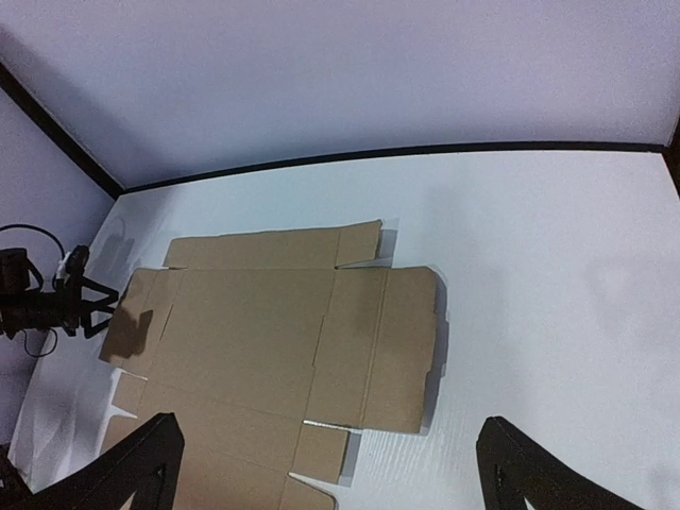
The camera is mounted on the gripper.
Measured from the camera, the farther of the sheet @ <553, 299> and the paper box @ <277, 330> is the paper box.
Measured from the camera, the farther of pixel <319, 420> and pixel <92, 114> is pixel <92, 114>.
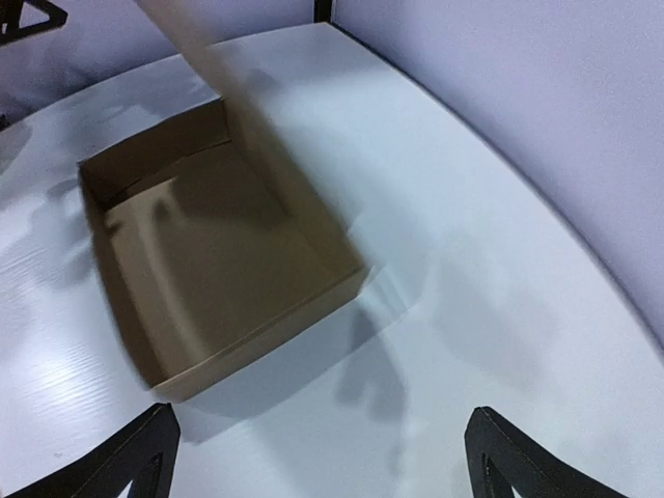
Measured from the camera, the farther of the box @ <219, 260> and pixel <76, 34> is pixel <76, 34>.
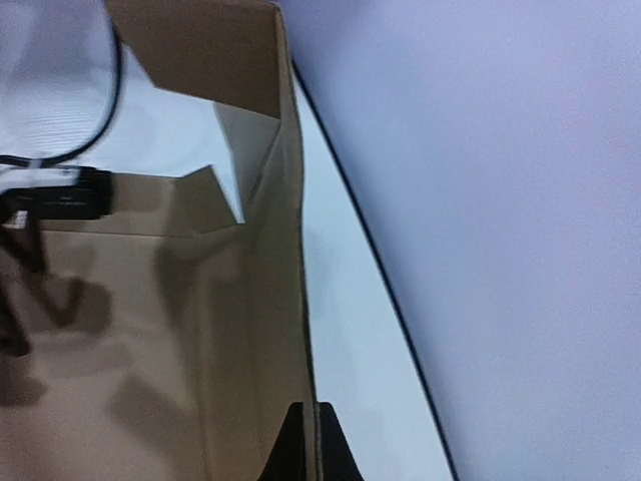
Measured from the camera, the farther of pixel <341, 133> and the raised panel @ <200, 331> is pixel <341, 133>.
